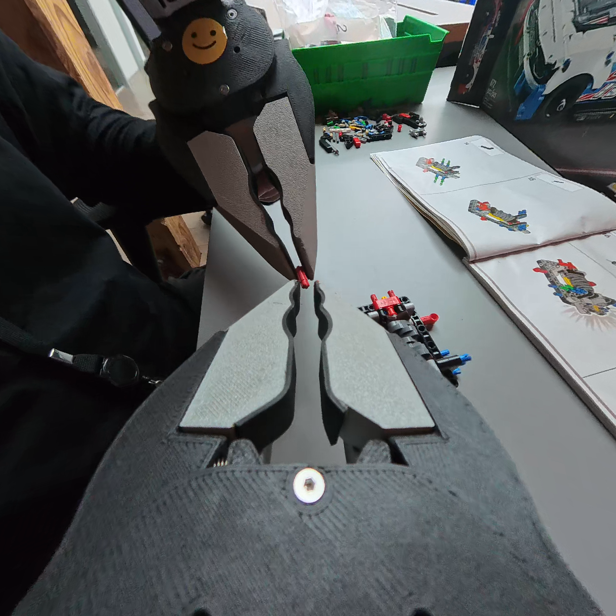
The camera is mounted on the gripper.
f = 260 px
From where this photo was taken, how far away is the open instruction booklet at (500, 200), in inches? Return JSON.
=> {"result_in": 12.8}
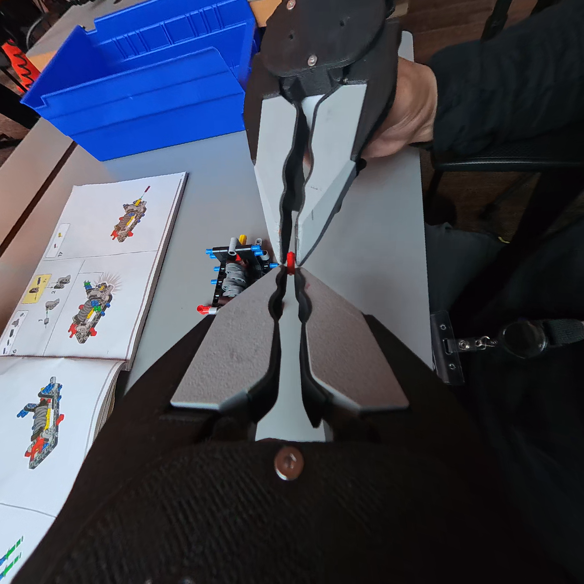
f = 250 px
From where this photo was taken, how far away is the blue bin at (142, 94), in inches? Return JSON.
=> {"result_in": 12.4}
